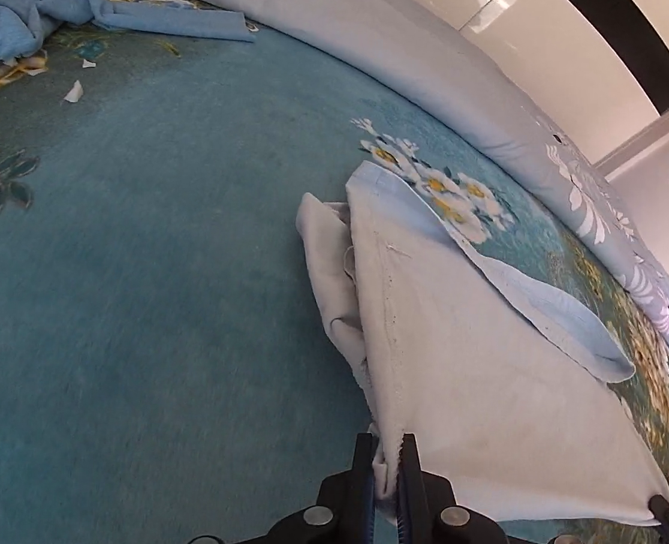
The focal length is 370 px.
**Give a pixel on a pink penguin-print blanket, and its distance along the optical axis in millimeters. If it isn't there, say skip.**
skip

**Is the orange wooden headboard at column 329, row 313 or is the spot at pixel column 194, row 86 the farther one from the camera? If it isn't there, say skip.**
skip

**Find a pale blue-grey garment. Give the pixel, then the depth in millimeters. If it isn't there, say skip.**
column 470, row 356, 186 mm

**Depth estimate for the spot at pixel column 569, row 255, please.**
509 mm

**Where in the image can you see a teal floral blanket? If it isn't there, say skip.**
column 104, row 284

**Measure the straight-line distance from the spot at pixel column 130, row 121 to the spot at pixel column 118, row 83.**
63 mm

